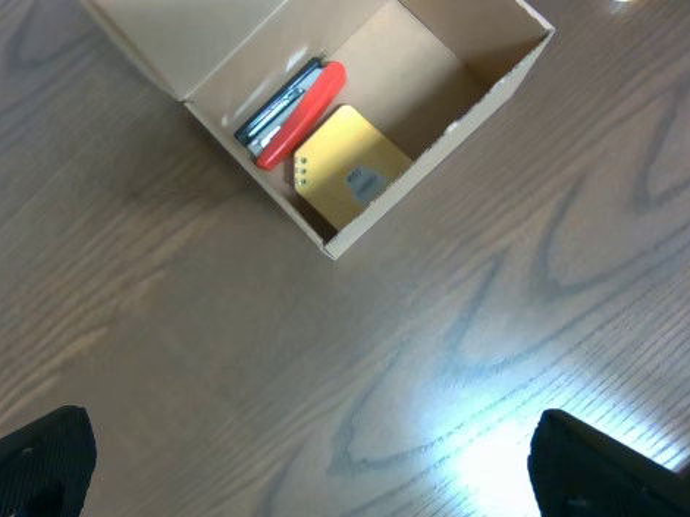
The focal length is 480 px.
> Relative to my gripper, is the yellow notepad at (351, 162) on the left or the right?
Right
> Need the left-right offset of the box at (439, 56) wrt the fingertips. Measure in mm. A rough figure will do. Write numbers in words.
Right by one hundred eight millimetres
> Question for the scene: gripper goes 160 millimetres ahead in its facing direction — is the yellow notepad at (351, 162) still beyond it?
Yes
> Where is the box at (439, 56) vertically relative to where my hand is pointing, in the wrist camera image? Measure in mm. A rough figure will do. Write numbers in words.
Up by fifty-four millimetres
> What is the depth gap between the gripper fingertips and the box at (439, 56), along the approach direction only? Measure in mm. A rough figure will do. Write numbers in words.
Three hundred fifty-four millimetres
